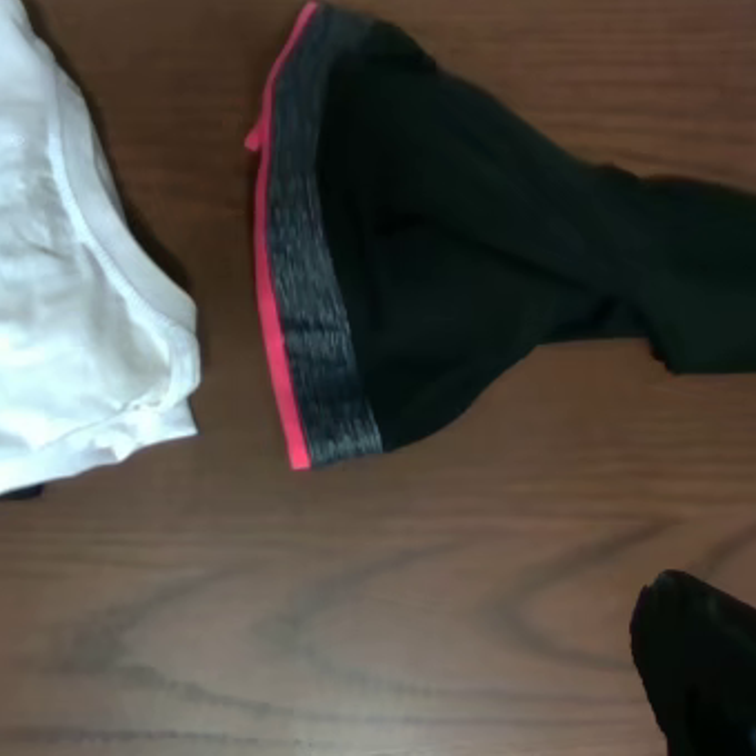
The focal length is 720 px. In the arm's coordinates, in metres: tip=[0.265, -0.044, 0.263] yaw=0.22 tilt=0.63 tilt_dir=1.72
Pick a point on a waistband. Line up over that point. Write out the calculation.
Waistband: at (305, 290)
Where the gripper would land: (266, 513)
Offset right in the image: about 0.018 m
Offset up in the image: about 0.111 m
Image right, in the arm's axes = (cos(yaw), sin(yaw)) = (cos(0.22), sin(0.22)) = (0.976, 0.218)
Image up, in the arm's axes = (-sin(yaw), cos(yaw)) = (-0.218, 0.976)
Move = offset right * image right + offset up * image up = 0.018 * (0.976, 0.218) + 0.111 * (-0.218, 0.976) = (-0.007, 0.112) m
Target = tip + move = (0.265, -0.044) + (-0.007, 0.112) = (0.258, 0.068) m
Distance to move = sqrt((-0.007)^2 + 0.112^2) = 0.112 m
Already lined up (within 0.02 m)? 0.112 >= 0.02, so no
